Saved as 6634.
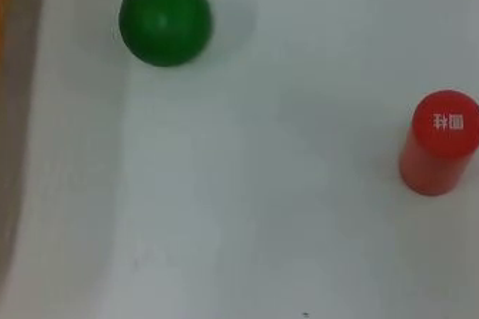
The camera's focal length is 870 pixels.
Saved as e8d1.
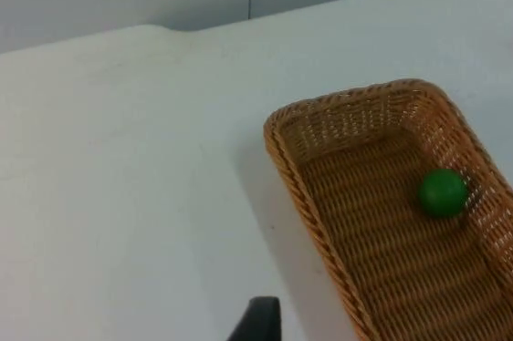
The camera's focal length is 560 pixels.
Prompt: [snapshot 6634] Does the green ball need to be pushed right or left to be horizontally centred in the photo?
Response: right

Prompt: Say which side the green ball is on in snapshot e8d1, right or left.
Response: right

